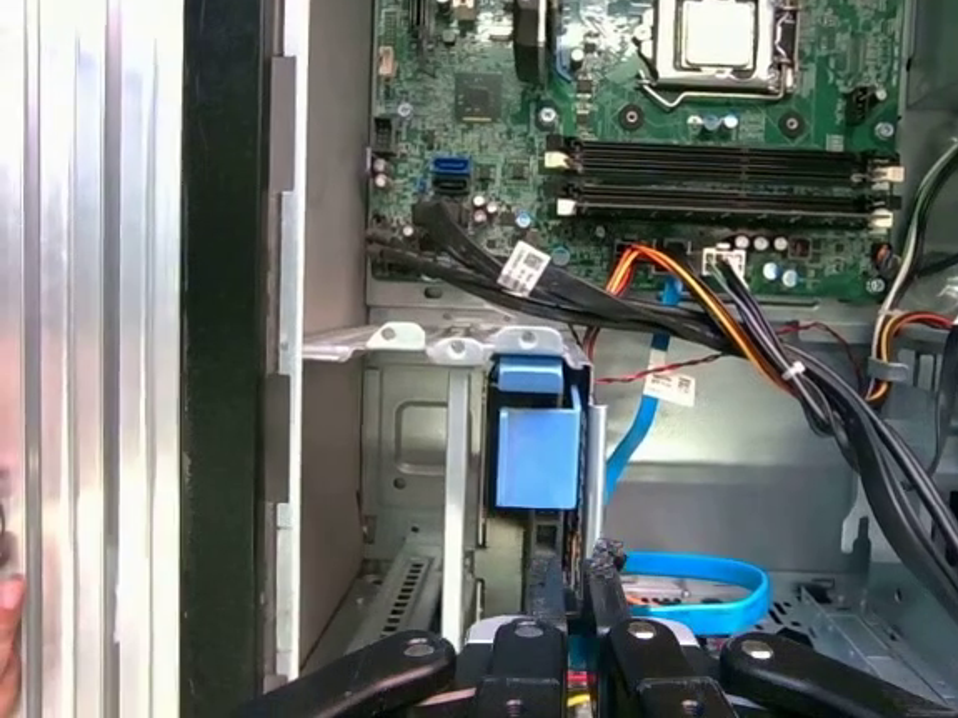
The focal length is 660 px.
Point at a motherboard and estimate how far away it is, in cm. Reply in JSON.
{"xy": [597, 84], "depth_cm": 30.4}
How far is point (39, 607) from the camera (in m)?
0.340
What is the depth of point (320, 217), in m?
0.246
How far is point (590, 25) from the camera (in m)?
0.302
